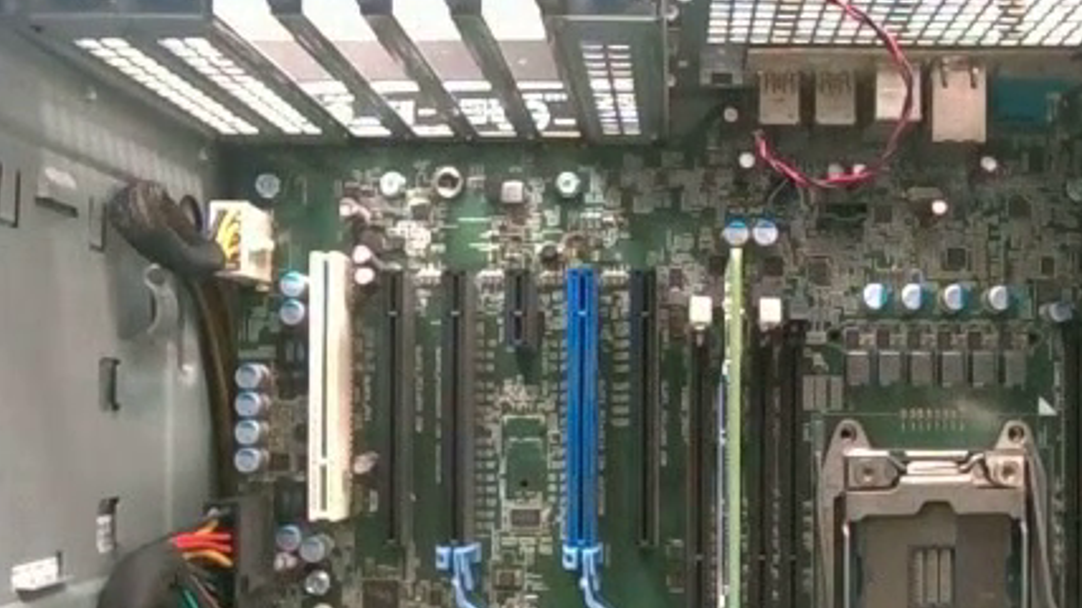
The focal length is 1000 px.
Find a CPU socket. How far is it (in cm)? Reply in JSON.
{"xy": [933, 543], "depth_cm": 32.8}
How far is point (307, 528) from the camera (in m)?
0.327
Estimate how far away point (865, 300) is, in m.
0.325
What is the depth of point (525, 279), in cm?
32.1
